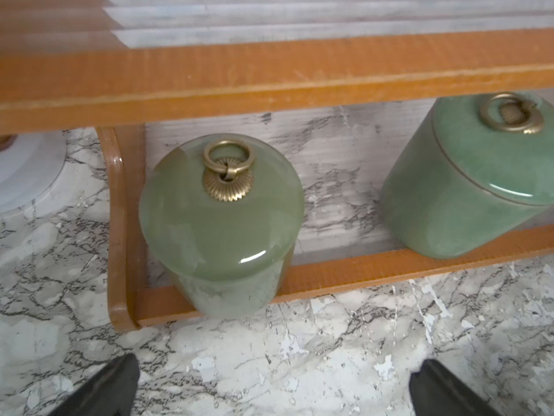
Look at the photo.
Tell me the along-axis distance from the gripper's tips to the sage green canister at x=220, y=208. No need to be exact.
I'd say 2 in.
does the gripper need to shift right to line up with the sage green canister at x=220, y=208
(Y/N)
N.
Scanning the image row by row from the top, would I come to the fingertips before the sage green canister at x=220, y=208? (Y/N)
N.
